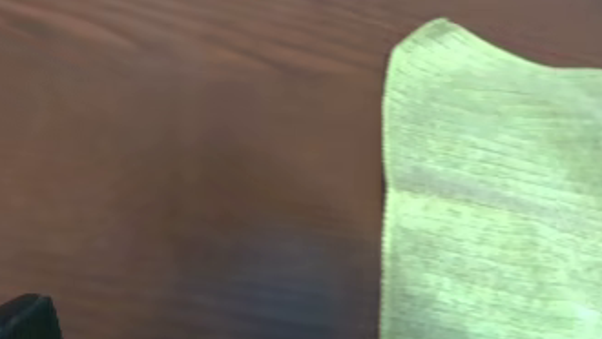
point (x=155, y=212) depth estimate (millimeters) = 251
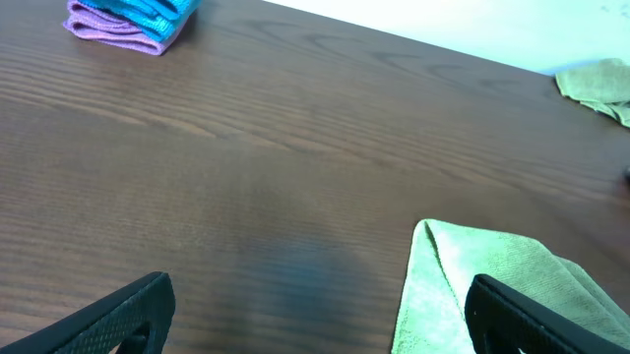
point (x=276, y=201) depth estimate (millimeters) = 273
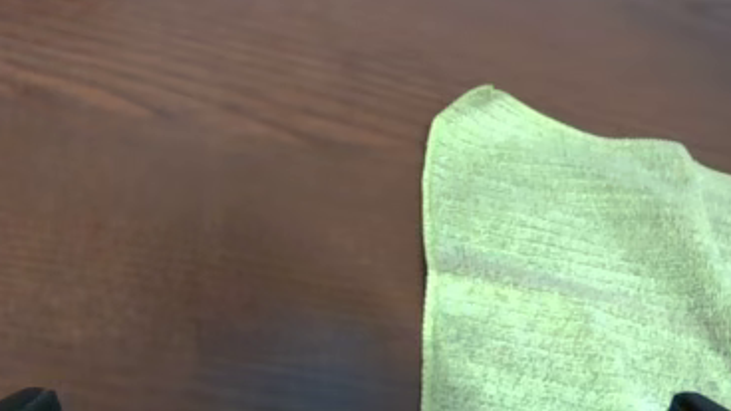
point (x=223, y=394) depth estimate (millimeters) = 226
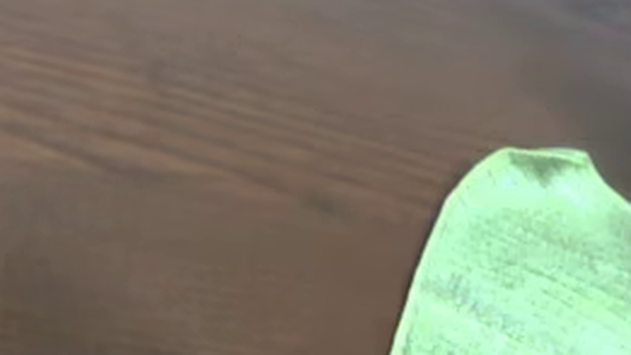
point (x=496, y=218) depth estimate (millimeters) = 383
